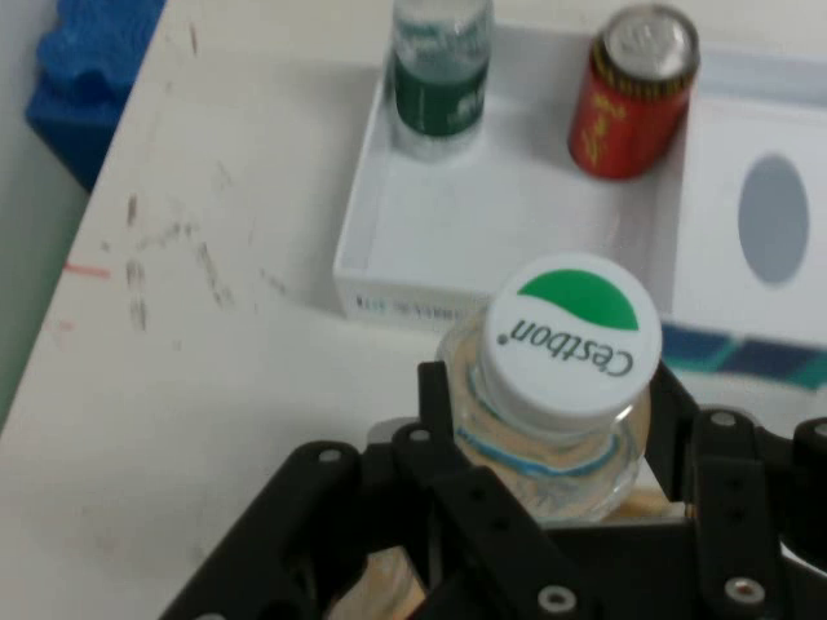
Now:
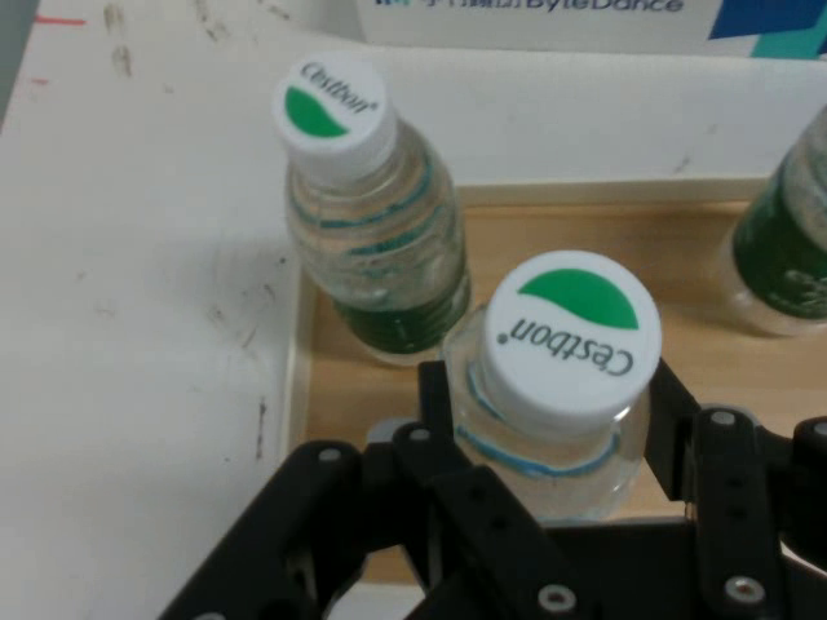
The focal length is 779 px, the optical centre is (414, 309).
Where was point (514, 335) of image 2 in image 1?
moved
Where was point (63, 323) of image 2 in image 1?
[66, 556]
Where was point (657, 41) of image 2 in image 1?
hidden
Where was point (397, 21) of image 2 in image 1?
[374, 315]
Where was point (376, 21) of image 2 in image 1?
[357, 313]
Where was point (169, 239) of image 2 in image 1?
[164, 485]
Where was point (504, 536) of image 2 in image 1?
on the gripper
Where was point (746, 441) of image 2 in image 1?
on the gripper
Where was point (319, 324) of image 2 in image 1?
hidden
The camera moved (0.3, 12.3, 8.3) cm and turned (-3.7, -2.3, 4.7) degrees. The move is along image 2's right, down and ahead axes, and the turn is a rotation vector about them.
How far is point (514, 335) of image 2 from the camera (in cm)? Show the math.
In image 1: it moved, so can't triangulate
Estimated depth ≈ 15.8 cm
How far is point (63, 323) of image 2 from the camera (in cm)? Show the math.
In image 1: (66, 556)
Lens distortion: small
Without the rotation = (66, 556) rotated by (3.7, 2.3, -4.7) degrees = (127, 523)
Shift in y = 523 - 323 = 200 px
Pixels from centre = 523 - 309 = 214 px
Depth = (focal length * move down - pixels from centre * move ahead) / shift = (779 * 12.3 - 214 * 8.3) / 200 = (9581.7 - 1776.2) / 200 = 7805.5 / 200 = 39.0 cm
